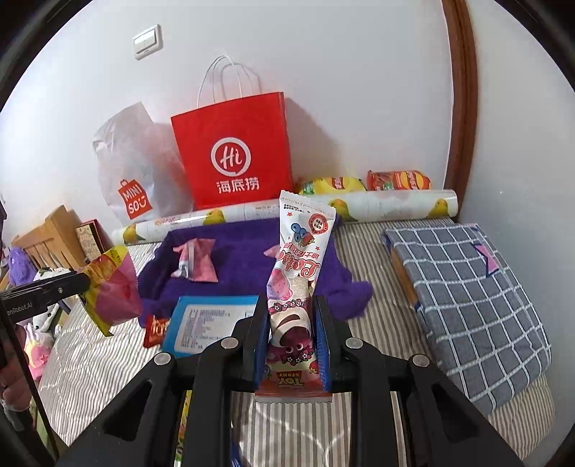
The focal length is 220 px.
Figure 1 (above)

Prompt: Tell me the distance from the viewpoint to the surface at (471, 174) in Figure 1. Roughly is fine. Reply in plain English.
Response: The estimated depth of the surface at (471, 174) in Figure 1 from the camera is 442 millimeters.

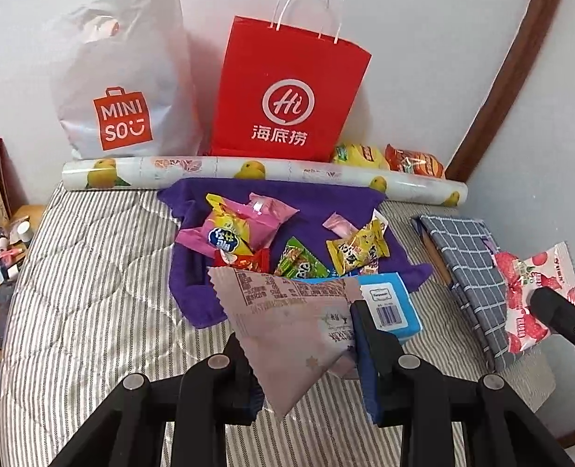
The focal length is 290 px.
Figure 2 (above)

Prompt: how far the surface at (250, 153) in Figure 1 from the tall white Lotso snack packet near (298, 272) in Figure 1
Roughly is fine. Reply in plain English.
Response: A straight line from the surface at (250, 153) in Figure 1 to the tall white Lotso snack packet near (298, 272) in Figure 1 would be 357 millimeters long.

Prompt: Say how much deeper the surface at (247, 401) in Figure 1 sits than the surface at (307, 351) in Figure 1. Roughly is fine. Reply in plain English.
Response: From the camera, the surface at (247, 401) in Figure 1 is more distant than the surface at (307, 351) in Figure 1 by 101 millimeters.

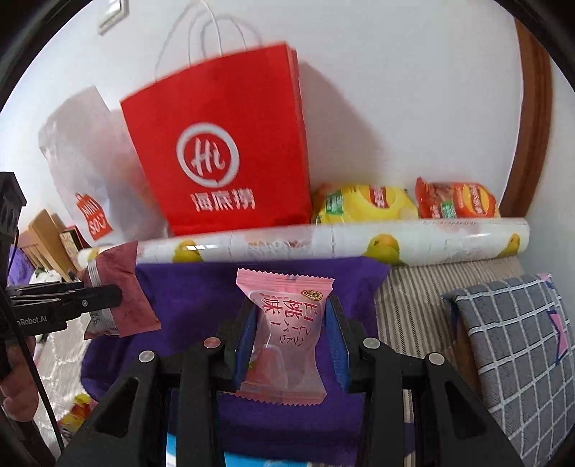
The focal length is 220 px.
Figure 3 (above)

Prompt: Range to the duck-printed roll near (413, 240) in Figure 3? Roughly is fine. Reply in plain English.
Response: Judging by eye, the duck-printed roll near (413, 240) in Figure 3 is 236 millimeters from the camera.

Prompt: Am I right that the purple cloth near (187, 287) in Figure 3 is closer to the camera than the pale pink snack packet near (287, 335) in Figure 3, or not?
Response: no

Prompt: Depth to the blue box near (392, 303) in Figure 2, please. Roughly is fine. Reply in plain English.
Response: The estimated depth of the blue box near (392, 303) in Figure 2 from the camera is 321 millimeters.

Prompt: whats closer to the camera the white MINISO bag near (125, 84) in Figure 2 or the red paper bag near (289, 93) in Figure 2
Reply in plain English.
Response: Looking at the white MINISO bag near (125, 84) in Figure 2 and the red paper bag near (289, 93) in Figure 2, what sits nearer the lens is the white MINISO bag.

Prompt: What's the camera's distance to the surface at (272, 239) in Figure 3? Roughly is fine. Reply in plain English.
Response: The camera is separated from the surface at (272, 239) in Figure 3 by 257 millimeters.

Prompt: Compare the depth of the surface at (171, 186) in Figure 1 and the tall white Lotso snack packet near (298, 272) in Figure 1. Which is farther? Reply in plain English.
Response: Seen from the camera, of the surface at (171, 186) in Figure 1 and the tall white Lotso snack packet near (298, 272) in Figure 1 the further one is the surface at (171, 186) in Figure 1.

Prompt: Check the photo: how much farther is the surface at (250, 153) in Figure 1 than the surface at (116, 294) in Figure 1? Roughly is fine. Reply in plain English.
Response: Relative to the surface at (116, 294) in Figure 1, the surface at (250, 153) in Figure 1 is further back by 246 millimeters.

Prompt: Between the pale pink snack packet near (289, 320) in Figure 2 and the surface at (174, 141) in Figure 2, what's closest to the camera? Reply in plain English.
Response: Between the pale pink snack packet near (289, 320) in Figure 2 and the surface at (174, 141) in Figure 2, the one more in the foreground is the pale pink snack packet near (289, 320) in Figure 2.

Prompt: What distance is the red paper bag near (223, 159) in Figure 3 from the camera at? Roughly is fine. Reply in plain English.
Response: The depth of the red paper bag near (223, 159) in Figure 3 is 237 millimeters.

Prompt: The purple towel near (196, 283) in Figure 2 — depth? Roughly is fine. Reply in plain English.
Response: Judging by eye, the purple towel near (196, 283) in Figure 2 is 312 millimeters from the camera.

